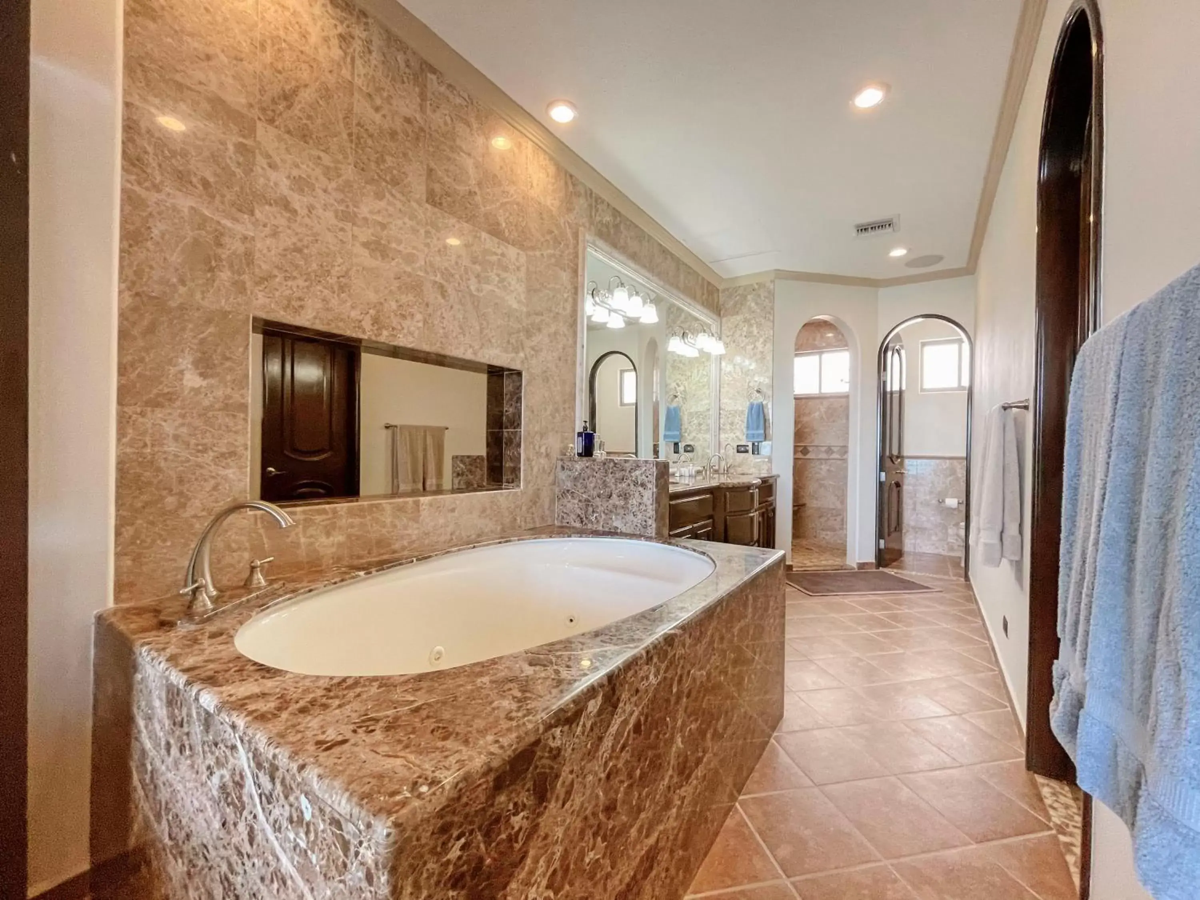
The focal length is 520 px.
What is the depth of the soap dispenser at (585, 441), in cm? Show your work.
Opposite edges: (585, 420), (584, 457)
Actual size ~ 19.6 cm
Size in the image = sqrt((585 - 584)**2 + (457 - 420)**2) = 37 px
Depth = focal length * actual size / size in the image = 520 * 19.6 / 37 = 275.5 cm
